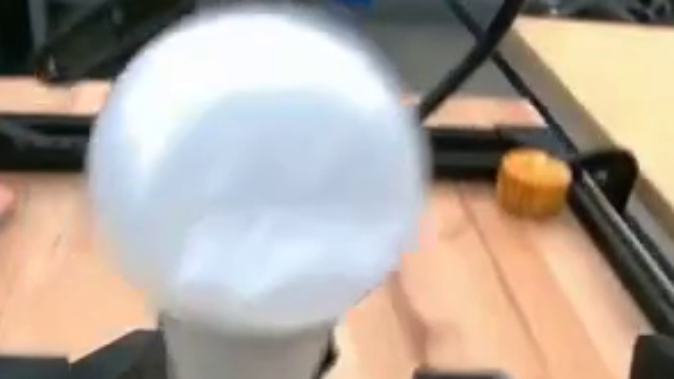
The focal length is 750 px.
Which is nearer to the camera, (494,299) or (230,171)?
(230,171)

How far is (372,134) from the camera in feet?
0.390

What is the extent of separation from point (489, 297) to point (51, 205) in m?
0.349

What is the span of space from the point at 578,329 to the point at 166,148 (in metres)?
0.471

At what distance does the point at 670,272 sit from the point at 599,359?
132mm

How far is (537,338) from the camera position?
513 mm

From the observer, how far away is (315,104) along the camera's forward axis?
0.116 meters

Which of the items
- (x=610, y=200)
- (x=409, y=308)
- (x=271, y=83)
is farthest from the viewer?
(x=610, y=200)

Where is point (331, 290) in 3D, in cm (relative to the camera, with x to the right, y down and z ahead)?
(-0.1, 1.7, 12.1)

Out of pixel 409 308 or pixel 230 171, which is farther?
pixel 409 308

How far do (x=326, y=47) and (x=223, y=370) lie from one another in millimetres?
68

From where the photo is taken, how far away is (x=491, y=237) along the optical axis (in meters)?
0.612

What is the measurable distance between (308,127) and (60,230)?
0.489m

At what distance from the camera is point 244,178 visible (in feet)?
0.380

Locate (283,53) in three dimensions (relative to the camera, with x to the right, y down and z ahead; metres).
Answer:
(-0.009, -0.021, 0.118)

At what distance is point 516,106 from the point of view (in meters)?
0.824

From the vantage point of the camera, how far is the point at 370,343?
49.1 cm

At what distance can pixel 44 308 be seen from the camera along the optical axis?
0.485 m

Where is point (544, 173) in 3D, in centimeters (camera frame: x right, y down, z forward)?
(17.9, -1.3, 63.9)

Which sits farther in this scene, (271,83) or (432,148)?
(432,148)

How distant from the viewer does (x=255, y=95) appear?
114 millimetres

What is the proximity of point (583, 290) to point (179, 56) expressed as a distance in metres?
0.504

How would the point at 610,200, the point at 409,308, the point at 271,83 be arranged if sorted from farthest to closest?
1. the point at 610,200
2. the point at 409,308
3. the point at 271,83
